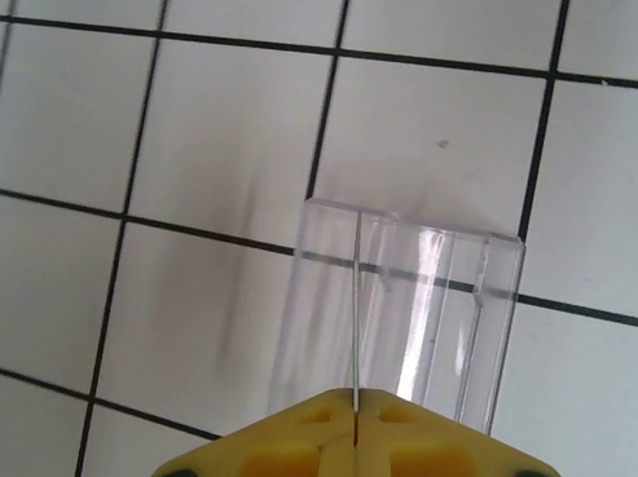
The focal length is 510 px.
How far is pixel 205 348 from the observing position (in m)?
0.263

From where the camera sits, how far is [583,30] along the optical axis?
21.6 centimetres

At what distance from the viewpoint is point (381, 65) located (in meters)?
0.241

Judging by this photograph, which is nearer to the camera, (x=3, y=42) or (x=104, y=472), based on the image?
(x=104, y=472)

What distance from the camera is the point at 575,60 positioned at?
217 mm

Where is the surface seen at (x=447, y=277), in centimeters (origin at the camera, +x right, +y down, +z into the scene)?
(5.8, 1.7, 22.9)

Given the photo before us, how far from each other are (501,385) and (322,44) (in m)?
0.181

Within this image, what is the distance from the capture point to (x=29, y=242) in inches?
11.63

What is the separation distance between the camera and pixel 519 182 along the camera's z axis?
0.730 ft

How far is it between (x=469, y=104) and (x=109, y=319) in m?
0.215

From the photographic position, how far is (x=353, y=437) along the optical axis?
72mm

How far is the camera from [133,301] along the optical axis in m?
0.276

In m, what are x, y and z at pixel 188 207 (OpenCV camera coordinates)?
(-0.067, -0.016, 0.268)

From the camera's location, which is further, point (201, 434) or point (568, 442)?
point (201, 434)

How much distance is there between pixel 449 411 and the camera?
228 millimetres

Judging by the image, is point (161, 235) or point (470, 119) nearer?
point (470, 119)

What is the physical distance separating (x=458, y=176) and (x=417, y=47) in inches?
2.54

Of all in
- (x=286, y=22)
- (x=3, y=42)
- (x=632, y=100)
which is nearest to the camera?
(x=632, y=100)

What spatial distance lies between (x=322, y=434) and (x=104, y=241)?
0.787 feet

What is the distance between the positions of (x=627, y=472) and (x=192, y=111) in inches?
10.32

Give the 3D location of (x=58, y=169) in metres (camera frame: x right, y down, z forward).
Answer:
(-0.145, -0.038, 0.291)

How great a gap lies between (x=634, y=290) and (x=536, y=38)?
118 millimetres

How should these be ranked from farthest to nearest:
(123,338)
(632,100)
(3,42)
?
1. (3,42)
2. (123,338)
3. (632,100)
